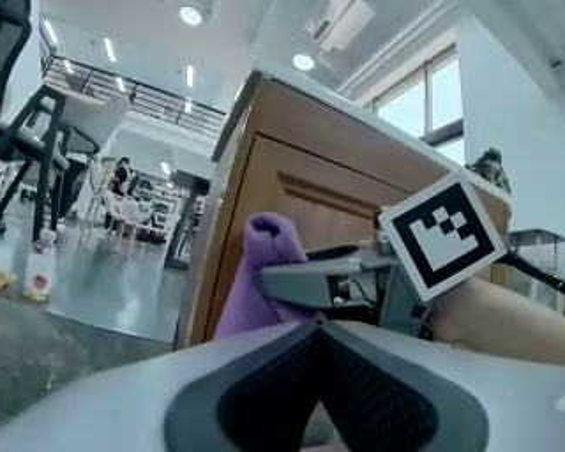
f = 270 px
Operator: Which of the spot at (x=325, y=228) or the spot at (x=253, y=239) is the shorter distance from the camera?
Robot: spot at (x=253, y=239)
Operator: which of the spot at (x=281, y=191) and the spot at (x=230, y=6) does the camera see from farther away
Robot: spot at (x=230, y=6)
Operator: is the spot at (x=426, y=48) nearer to camera compared to the spot at (x=269, y=292)
Robot: No
Operator: Could you estimate how far the spot at (x=419, y=120) is from the camera, in centimetres? Just the number.
Robot: 425.5
Operator: need distance the spot at (x=230, y=6) to the spot at (x=281, y=191)
(in centimetres) Just the number.
Robot: 585.3
